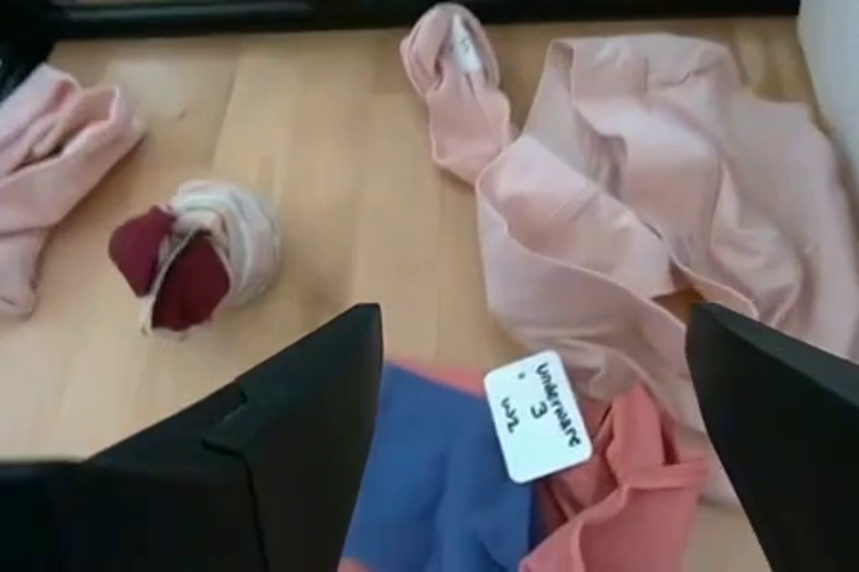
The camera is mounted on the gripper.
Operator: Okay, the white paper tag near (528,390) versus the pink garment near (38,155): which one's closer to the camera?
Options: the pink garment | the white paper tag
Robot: the white paper tag
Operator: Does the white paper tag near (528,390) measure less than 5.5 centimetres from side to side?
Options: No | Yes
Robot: Yes
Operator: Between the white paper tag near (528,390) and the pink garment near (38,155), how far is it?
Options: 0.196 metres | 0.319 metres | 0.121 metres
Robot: 0.319 metres
